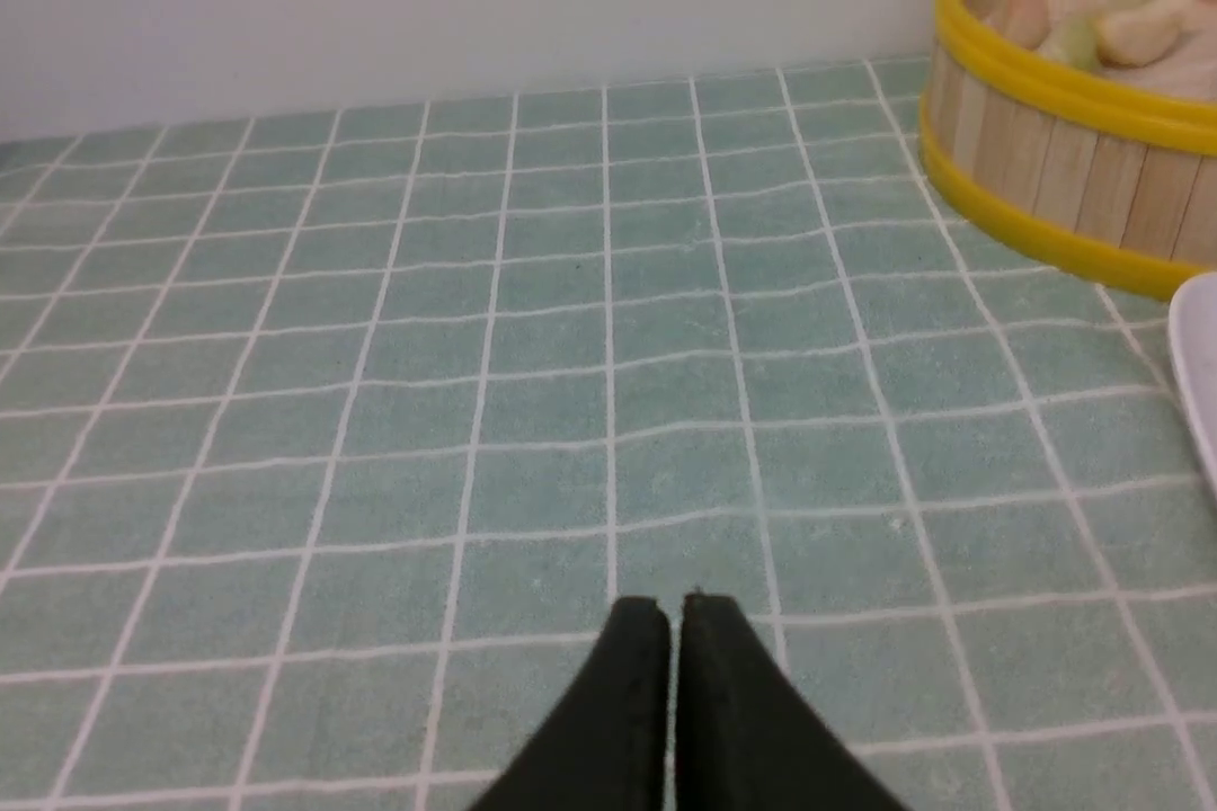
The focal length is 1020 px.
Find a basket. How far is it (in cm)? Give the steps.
Pixel: (1145, 187)
Opposite edges: (1108, 284), (1162, 96)
Apparent size = √((1162 - 1108)² + (284 - 96)²) = 196 px
Physical size ≈ 7.0 cm
Depth = focal length · physical size / apparent size = 1020 · 7.0 / 196 = 36.4 cm
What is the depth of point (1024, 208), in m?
0.396
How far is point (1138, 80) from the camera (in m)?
0.439
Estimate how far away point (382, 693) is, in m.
0.268
